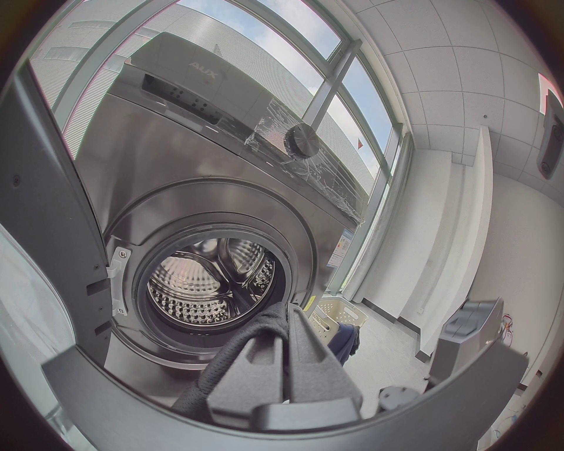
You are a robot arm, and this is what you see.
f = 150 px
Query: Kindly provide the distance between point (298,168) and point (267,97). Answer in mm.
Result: 129 mm
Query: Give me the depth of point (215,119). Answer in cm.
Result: 16.9 cm
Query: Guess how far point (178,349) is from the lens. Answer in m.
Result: 0.232 m
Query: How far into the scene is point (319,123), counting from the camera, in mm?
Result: 1021 mm
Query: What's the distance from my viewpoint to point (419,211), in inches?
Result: 72.6 in
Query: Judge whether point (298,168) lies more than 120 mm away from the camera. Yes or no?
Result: yes
